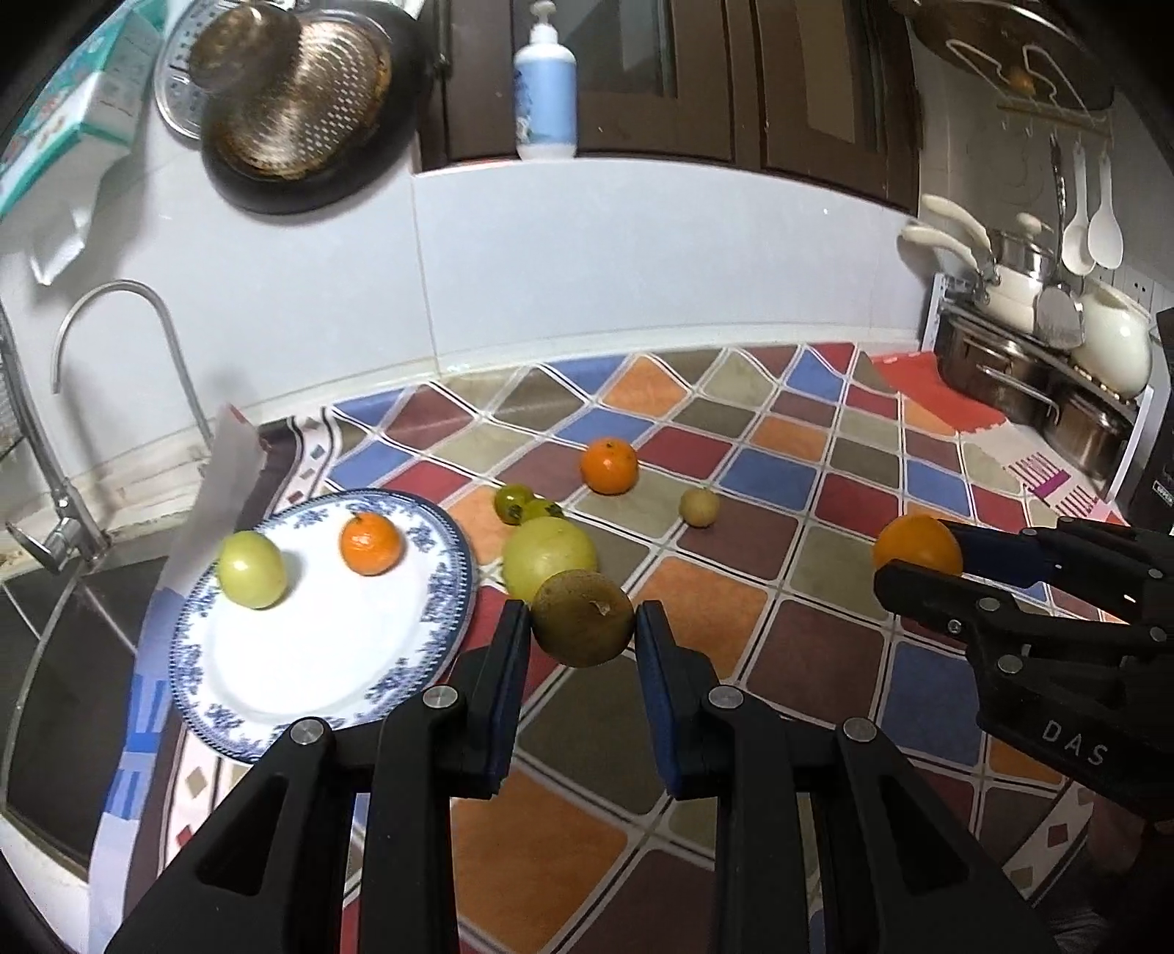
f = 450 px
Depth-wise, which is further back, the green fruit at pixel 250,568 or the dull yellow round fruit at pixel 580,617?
the green fruit
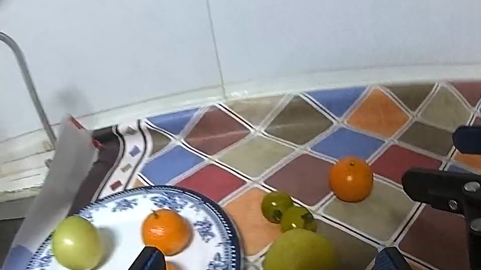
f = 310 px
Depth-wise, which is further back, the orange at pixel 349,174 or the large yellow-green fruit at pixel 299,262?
the orange
